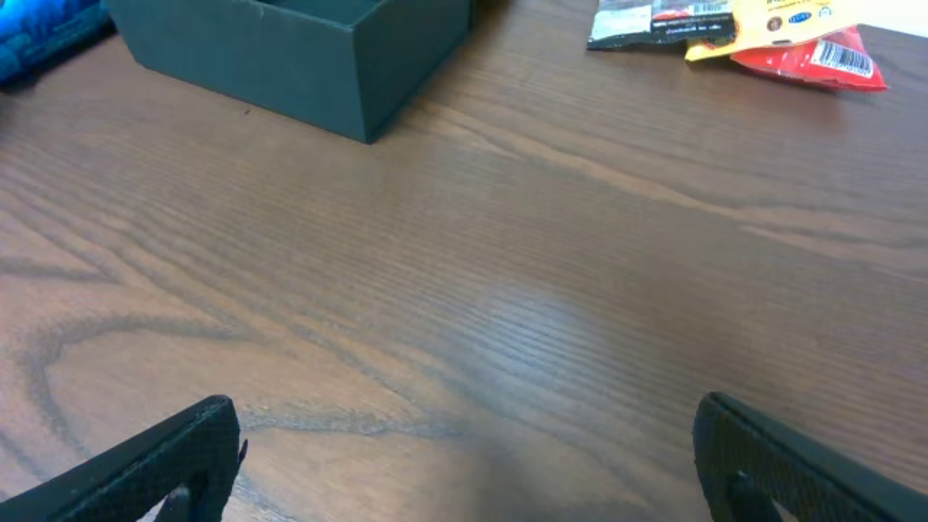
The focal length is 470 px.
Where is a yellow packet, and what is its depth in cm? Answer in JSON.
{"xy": [777, 22], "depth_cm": 36.4}
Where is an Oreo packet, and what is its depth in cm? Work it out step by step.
Location: (690, 23)
Edges: (593, 24), (734, 24)
Size in the image = 734 − 593 = 141 px
Physical size ≈ 11.1 cm
Depth = focal length × physical size ÷ size in the image = 470 × 11.1 ÷ 141 = 37.0 cm
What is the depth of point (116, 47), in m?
0.366
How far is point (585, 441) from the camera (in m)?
0.204
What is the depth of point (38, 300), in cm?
23.0
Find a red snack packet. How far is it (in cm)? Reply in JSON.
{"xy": [830, 63], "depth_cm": 35.6}
